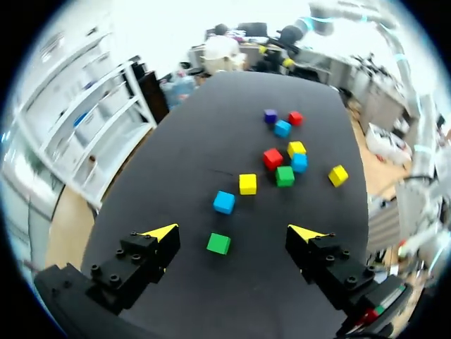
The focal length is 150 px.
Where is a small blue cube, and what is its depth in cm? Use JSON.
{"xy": [224, 201], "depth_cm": 26.7}
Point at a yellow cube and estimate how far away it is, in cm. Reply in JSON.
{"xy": [248, 180], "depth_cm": 28.9}
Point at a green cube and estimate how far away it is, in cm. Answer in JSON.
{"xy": [218, 243], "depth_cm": 22.7}
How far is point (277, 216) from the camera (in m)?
0.268
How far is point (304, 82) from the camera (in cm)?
59.0
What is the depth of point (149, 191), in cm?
32.9
